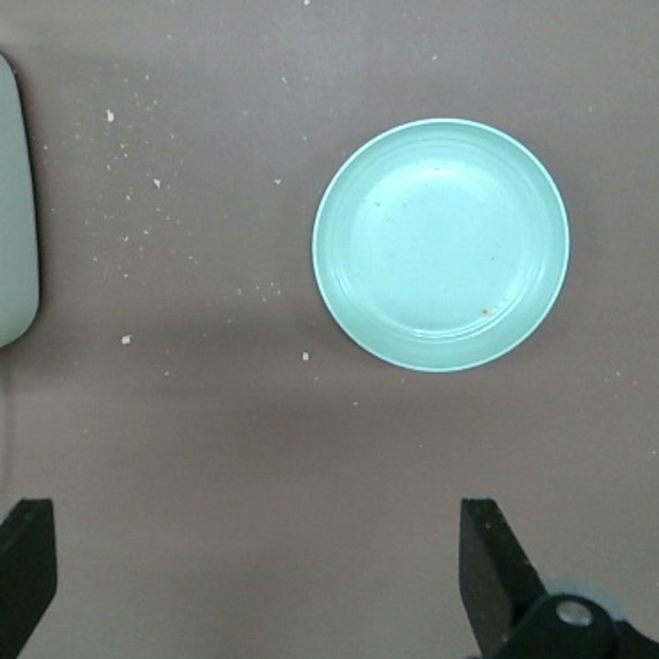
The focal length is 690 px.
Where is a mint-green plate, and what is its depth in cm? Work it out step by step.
Location: (441, 229)
Edge pixels: (314, 245), (567, 245)
Size in the image = 567 − 314 = 253 px
Actual size ≈ 19.7 cm
Depth = focal length × actual size ÷ size in the image = 690 × 19.7 ÷ 253 = 53.7 cm
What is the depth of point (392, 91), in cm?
54.0
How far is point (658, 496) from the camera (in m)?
0.57
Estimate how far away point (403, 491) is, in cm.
58.2
